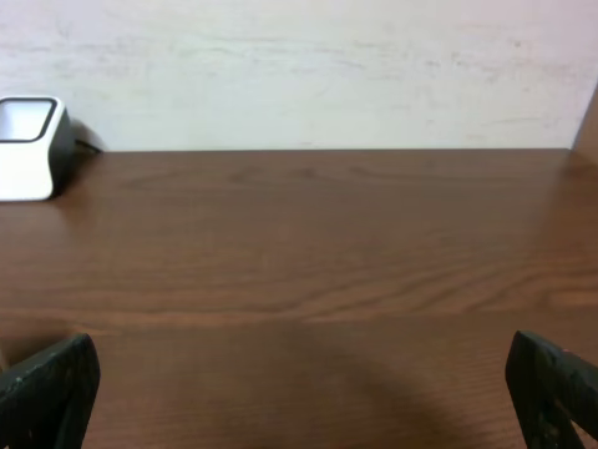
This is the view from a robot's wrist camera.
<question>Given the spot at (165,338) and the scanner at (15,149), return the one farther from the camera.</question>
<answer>scanner at (15,149)</answer>
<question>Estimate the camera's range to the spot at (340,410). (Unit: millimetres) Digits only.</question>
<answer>260</answer>
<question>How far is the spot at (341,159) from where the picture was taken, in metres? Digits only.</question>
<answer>0.587</answer>
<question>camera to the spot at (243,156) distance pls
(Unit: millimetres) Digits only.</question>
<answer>582</answer>
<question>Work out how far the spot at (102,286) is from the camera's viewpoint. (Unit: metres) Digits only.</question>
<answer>0.347</answer>
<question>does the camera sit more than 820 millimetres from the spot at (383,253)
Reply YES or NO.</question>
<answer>NO.</answer>
